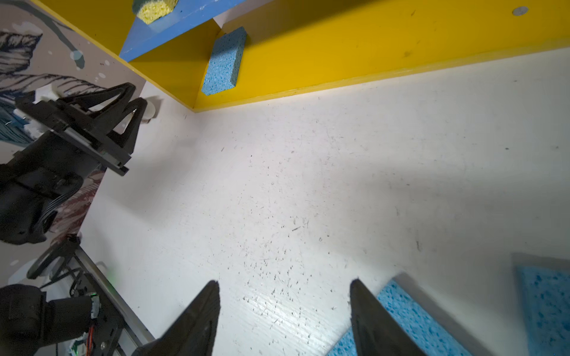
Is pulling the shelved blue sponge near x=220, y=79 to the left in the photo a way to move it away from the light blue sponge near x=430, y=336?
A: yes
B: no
A

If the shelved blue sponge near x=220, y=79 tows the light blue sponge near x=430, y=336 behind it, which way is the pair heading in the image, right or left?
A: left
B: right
A

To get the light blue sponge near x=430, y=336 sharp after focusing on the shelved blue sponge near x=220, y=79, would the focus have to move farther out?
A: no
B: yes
A

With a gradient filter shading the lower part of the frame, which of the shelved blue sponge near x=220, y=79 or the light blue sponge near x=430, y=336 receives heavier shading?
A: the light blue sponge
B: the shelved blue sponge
A

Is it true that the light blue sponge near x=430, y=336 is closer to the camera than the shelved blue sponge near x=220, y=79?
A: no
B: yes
B

